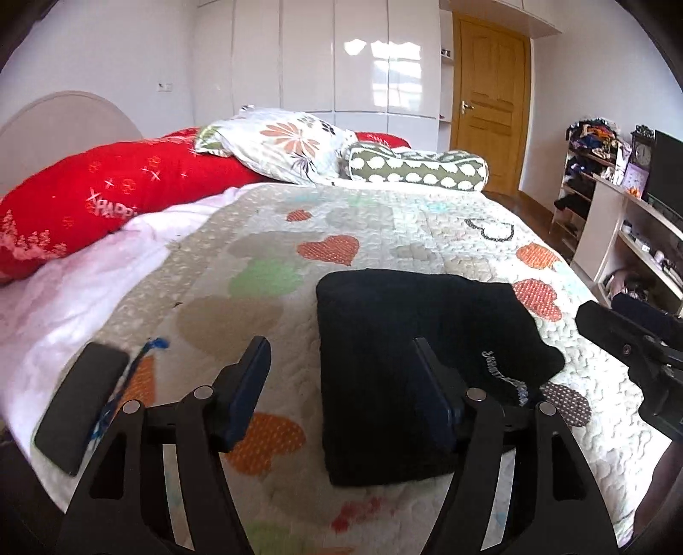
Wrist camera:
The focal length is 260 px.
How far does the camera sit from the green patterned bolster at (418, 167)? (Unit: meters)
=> 0.64 metres
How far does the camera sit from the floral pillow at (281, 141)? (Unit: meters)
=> 0.63 metres
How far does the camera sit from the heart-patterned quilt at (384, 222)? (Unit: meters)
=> 0.46 metres
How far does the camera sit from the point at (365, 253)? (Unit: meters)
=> 0.38 metres
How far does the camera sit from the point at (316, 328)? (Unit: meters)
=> 0.26 metres
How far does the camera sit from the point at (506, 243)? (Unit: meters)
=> 0.40 metres
